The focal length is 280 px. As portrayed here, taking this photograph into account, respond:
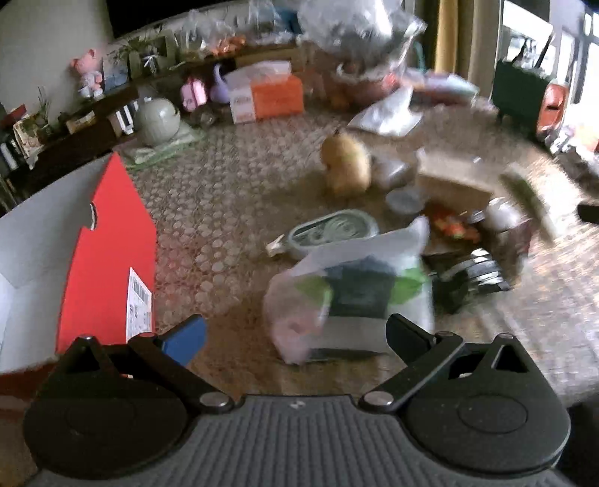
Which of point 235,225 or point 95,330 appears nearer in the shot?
point 95,330

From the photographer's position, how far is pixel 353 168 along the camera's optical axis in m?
0.266

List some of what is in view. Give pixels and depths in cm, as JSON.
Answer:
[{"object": "white plastic bag", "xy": [352, 289], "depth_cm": 16.8}, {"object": "open red box", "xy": [109, 255], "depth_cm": 16.9}, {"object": "orange tissue box", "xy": [270, 94], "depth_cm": 43.6}, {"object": "grey oval case", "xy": [333, 232], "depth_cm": 24.7}]

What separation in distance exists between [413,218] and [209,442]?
0.888ft

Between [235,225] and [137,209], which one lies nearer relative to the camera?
[137,209]

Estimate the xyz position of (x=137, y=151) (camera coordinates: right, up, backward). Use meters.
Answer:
(-0.285, 0.175, -0.423)

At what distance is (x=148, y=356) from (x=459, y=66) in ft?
6.180

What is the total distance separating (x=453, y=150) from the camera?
1.184ft

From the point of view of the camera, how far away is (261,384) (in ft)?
0.582

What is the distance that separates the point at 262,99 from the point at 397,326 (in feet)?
1.481

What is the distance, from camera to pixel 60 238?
246 mm

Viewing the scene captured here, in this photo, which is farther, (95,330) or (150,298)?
(150,298)

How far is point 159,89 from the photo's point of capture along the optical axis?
59.10 inches

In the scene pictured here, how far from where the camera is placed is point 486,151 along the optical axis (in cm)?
36.2

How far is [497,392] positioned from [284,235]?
0.221 metres

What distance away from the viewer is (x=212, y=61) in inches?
50.88

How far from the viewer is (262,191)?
32.2cm

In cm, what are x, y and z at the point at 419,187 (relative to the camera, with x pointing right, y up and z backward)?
(12.1, 6.1, -25.4)
